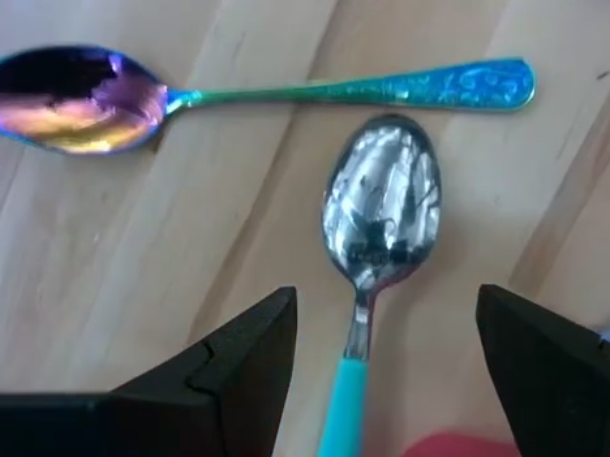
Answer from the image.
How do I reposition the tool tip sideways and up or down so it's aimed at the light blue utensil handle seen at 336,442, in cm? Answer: 1.5 cm left, 6.5 cm down
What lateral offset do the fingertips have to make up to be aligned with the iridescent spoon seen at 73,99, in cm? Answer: 9.8 cm left
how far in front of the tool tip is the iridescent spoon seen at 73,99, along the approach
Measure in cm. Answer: 4.1 cm
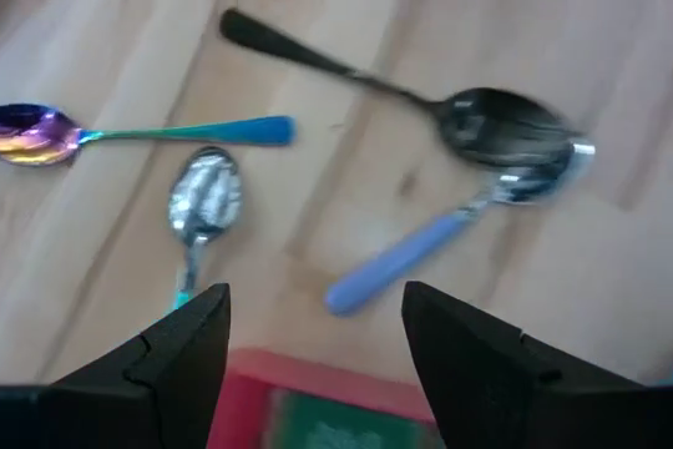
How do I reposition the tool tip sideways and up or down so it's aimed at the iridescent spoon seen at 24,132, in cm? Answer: 15.2 cm left, 3.0 cm up
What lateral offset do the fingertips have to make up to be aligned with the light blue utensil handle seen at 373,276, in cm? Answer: 4.1 cm right
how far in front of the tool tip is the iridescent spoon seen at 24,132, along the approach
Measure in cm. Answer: 12.7 cm
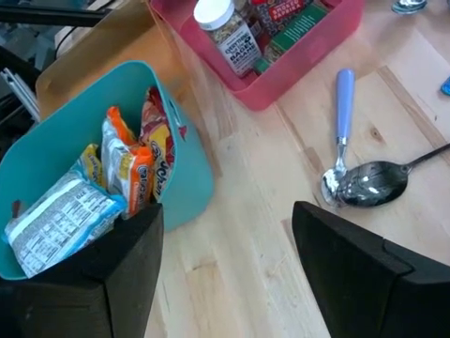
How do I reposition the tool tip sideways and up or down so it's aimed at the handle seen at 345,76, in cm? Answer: 14.6 cm right, 3.1 cm up
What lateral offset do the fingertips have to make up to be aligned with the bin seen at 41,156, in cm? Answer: 24.5 cm left
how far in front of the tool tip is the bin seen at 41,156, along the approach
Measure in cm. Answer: 31.7 cm
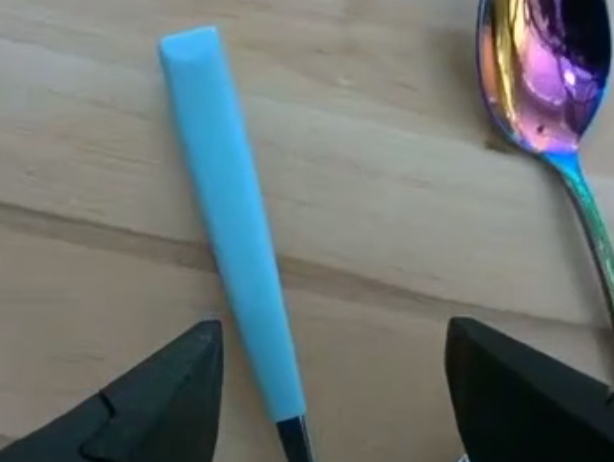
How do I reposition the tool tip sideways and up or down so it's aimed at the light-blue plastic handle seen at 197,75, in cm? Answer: 2.9 cm left, 4.7 cm up
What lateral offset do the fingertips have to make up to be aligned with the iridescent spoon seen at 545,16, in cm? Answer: 4.9 cm right
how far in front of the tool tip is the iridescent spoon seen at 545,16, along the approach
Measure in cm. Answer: 4.4 cm
